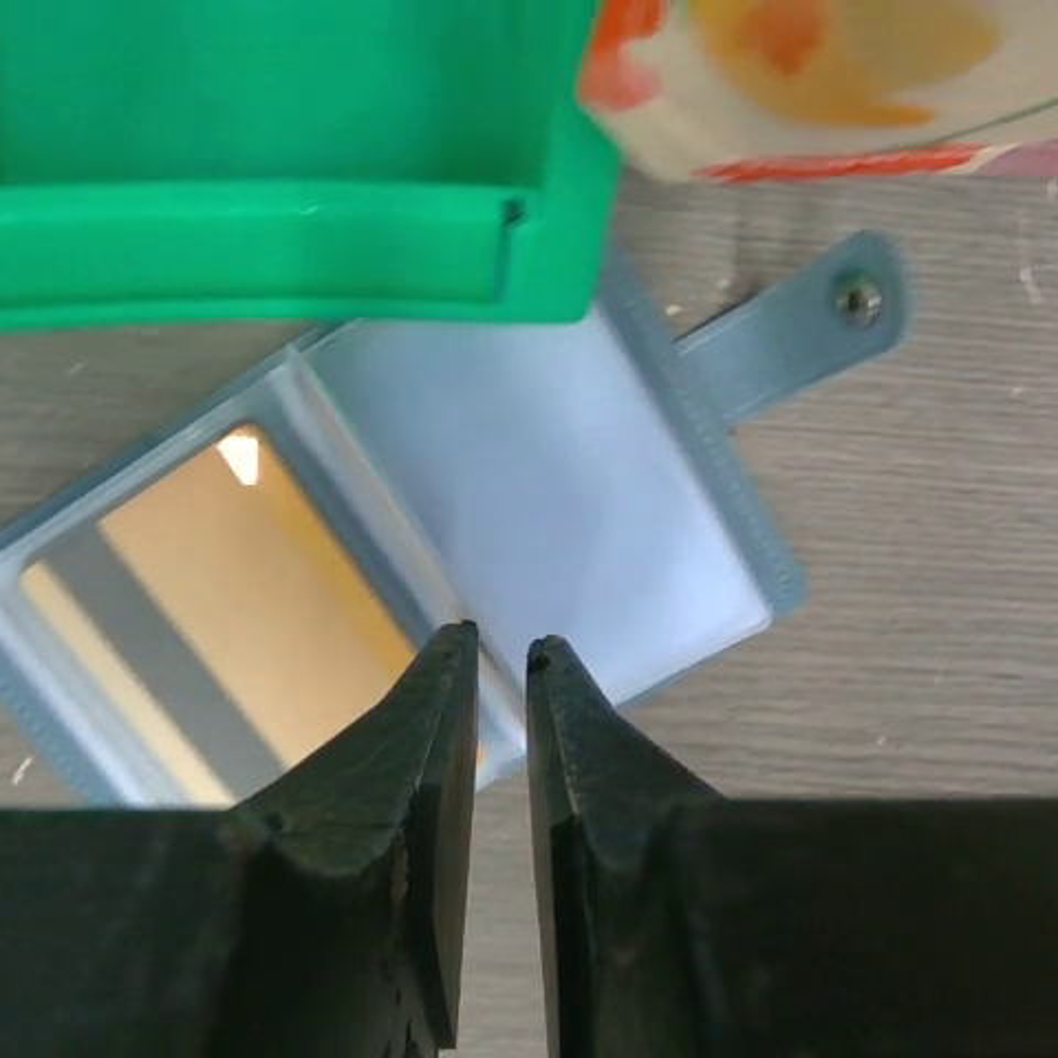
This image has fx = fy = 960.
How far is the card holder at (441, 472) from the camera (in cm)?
20.0
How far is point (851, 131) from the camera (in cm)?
8.7
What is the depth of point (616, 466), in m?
0.203
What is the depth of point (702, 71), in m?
0.090
